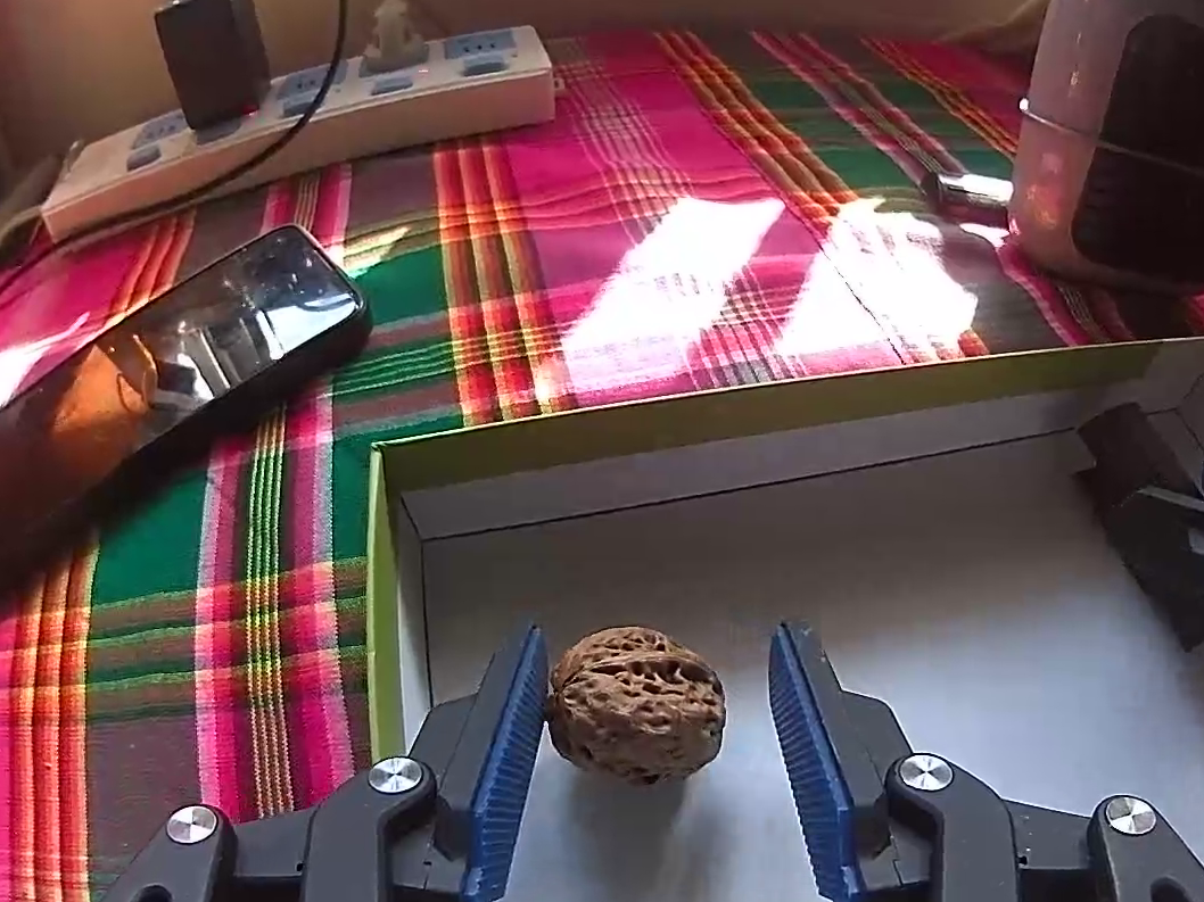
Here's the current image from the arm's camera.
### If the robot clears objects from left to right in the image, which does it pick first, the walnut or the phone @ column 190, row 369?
the phone

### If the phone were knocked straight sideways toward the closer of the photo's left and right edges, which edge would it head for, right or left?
left

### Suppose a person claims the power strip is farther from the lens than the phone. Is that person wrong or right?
right

